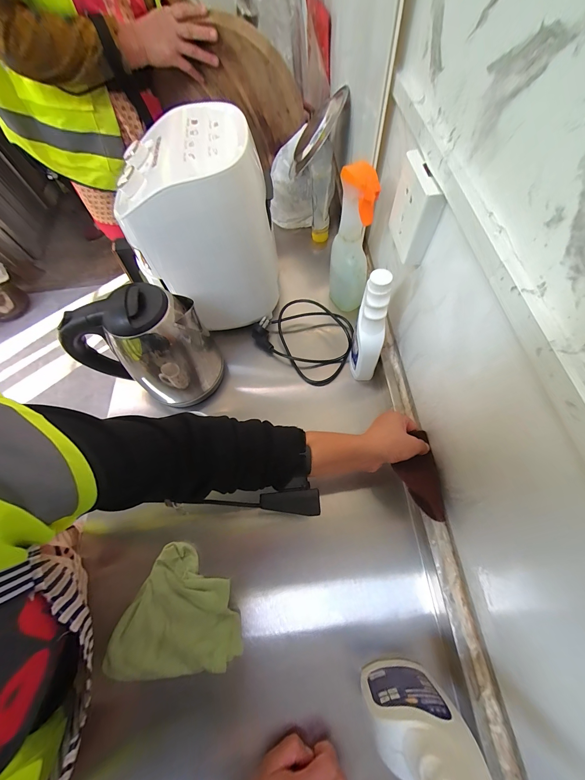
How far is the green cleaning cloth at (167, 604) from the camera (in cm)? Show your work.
Endpoints: (107, 643), (243, 643)
Actual size ~ 18.9 cm
Size in pixels = 243 - 107 = 136 px
Focal length ~ 280 px
Distance from the camera = focal length * actual size / size in pixels = 280 * 18.9 / 136 = 38.9 cm
